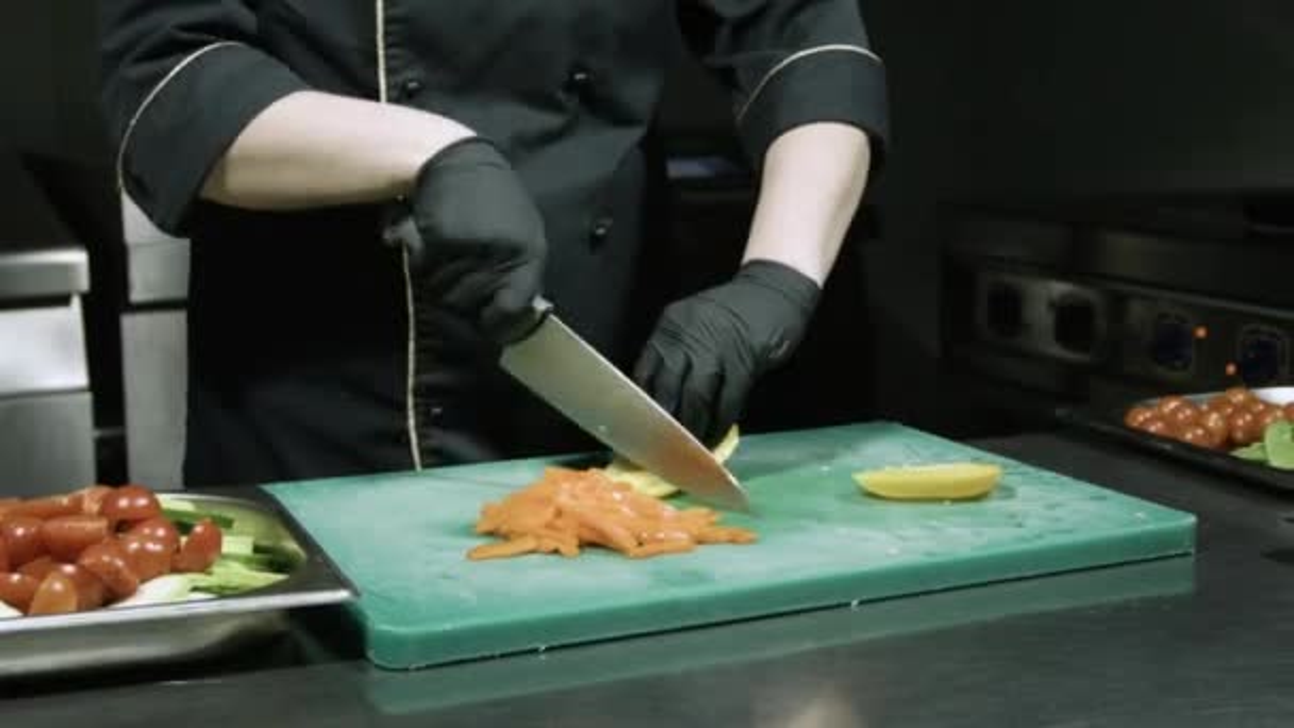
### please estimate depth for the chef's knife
The depth is 1.84 meters.

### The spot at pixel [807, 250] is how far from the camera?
Somewhere near 2.05 meters.

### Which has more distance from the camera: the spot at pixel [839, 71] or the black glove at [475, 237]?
The spot at pixel [839, 71] is the more distant one.

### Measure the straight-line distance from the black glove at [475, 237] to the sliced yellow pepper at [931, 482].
It's about 0.33 meters.

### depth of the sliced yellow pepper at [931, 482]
It's 1.84 meters away.

